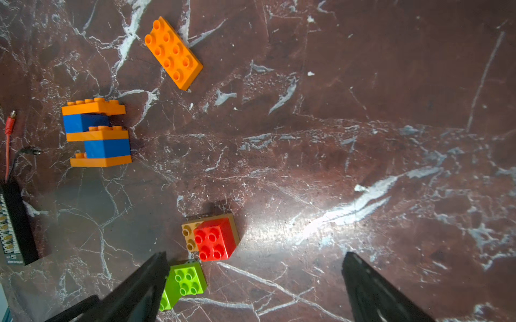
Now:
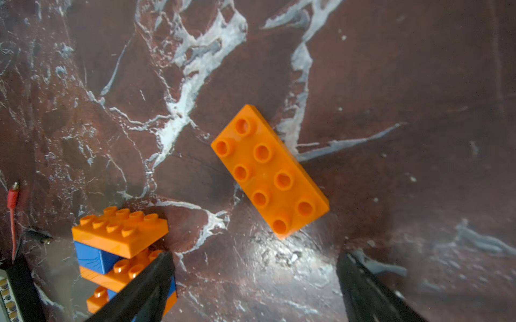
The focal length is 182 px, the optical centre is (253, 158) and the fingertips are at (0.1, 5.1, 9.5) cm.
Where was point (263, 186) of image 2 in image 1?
[167, 55]
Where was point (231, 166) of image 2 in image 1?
[153, 48]
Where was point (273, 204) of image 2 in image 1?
[172, 65]
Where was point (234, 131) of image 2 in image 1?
[153, 28]
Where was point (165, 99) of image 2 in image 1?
[122, 25]
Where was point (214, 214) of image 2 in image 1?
[151, 92]
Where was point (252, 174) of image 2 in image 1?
[162, 50]
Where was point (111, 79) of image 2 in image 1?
[90, 17]
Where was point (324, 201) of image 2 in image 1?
[195, 59]
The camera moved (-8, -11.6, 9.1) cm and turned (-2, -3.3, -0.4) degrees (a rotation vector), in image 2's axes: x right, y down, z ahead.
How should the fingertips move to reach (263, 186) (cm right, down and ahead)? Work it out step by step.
Same point in image 1: (167, 55)
Lens distortion: small, but non-square pixels can throw off triangulation
Estimated depth ≈ 9.6 cm
Right of the camera = (x - centre x) × depth / focal length = (263 - 253) × 9.6 / 182 = 0.5 cm
Down from the camera = (y - centre y) × depth / focal length = (186 - 158) × 9.6 / 182 = 1.5 cm
From the fingertips = (right, down, depth) - fingertips = (0.5, 1.5, 9.6) - (0.1, 5.1, 9.5) = (0.4, -3.6, 0.1) cm
Between the fingers? no
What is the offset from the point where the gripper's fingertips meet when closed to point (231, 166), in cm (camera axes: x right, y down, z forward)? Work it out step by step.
Same point in image 1: (153, 48)
Lens distortion: small, but non-square pixels can throw off triangulation
Estimated depth ≈ 10.2 cm
Right of the camera = (x - centre x) × depth / focal length = (231 - 253) × 10.2 / 182 = -1.2 cm
Down from the camera = (y - centre y) × depth / focal length = (166 - 158) × 10.2 / 182 = 0.4 cm
From the fingertips = (right, down, depth) - fingertips = (-1.2, 0.4, 10.2) - (0.1, 5.1, 9.5) = (-1.3, -4.7, 0.7) cm
Between the fingers? no
